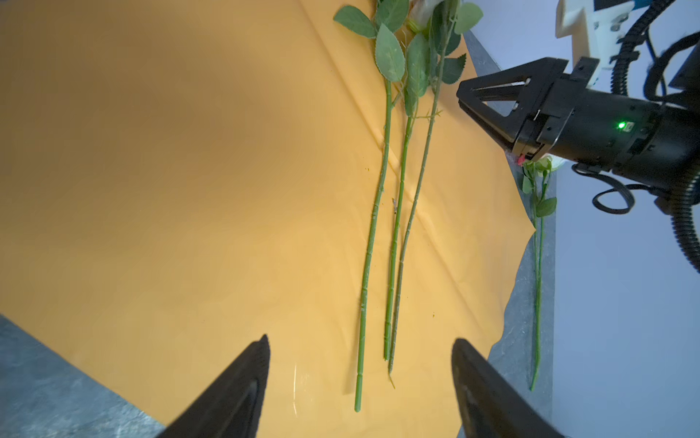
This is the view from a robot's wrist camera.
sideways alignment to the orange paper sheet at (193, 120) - 11.4 centimetres to the left
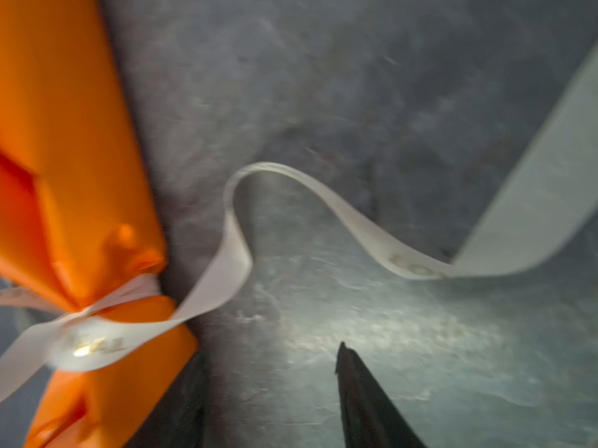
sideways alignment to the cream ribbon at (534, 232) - 10.5 centimetres to the right
